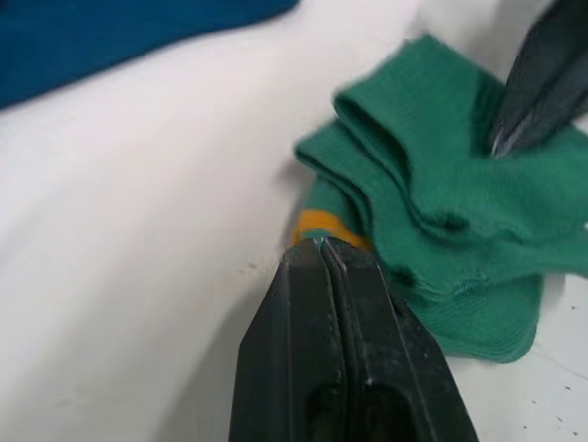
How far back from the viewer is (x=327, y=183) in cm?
12.2

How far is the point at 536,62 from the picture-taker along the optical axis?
0.126 m

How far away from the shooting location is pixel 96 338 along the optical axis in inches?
4.29

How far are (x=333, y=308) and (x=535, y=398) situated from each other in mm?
94

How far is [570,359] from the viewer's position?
0.132 metres

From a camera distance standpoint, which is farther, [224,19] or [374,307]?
[224,19]

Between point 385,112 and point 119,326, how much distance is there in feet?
0.312

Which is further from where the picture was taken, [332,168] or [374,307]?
[332,168]

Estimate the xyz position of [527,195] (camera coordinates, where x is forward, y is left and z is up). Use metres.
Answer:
(0.115, -0.063, 0.007)

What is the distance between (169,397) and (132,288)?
32mm

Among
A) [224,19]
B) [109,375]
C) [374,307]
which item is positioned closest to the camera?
[374,307]

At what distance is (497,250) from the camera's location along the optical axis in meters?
0.110

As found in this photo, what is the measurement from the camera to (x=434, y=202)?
0.371 feet

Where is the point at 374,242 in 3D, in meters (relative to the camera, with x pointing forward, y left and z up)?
(0.110, -0.021, -0.005)

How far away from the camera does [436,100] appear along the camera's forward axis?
0.132 metres

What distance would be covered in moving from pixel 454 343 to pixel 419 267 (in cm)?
2.5

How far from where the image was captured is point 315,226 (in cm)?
11.5

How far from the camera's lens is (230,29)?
0.189 m

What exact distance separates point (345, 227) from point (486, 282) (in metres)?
0.039

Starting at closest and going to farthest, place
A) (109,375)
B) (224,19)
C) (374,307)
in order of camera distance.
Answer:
1. (374,307)
2. (109,375)
3. (224,19)

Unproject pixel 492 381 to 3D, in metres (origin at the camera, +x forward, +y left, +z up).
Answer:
(0.124, -0.057, -0.046)

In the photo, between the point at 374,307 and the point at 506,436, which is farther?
the point at 506,436
